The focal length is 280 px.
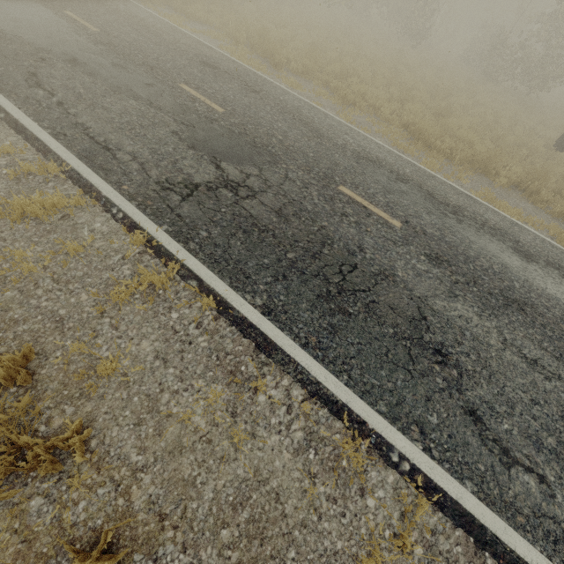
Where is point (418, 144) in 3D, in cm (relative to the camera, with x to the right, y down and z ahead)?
(446, -452, 924)

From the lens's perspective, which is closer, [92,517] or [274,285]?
[92,517]

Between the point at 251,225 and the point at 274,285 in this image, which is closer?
the point at 274,285

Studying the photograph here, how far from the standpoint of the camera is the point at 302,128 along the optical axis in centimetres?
742

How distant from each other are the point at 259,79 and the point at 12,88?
6396 millimetres

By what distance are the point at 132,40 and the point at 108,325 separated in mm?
9352

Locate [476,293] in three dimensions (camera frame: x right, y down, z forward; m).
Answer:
(3.38, 0.21, 4.91)

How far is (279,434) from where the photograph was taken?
3045mm

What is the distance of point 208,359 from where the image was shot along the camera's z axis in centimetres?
335

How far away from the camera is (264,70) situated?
9992mm

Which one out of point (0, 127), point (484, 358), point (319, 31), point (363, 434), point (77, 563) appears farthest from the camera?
point (319, 31)

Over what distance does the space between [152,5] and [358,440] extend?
1699cm

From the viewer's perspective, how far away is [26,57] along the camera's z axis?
622cm

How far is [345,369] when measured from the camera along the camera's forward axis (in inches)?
138

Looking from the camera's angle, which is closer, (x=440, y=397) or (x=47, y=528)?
(x=47, y=528)

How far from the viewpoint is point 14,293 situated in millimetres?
3270

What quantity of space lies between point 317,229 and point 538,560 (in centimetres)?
467

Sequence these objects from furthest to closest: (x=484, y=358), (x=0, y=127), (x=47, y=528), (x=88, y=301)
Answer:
(x=0, y=127) → (x=484, y=358) → (x=88, y=301) → (x=47, y=528)

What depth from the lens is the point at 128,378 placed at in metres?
2.98

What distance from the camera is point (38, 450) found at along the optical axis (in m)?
2.23

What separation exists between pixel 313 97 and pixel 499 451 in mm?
10829

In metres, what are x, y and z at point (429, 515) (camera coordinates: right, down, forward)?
(1.51, 2.39, 2.88)

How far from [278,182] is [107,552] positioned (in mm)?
5411
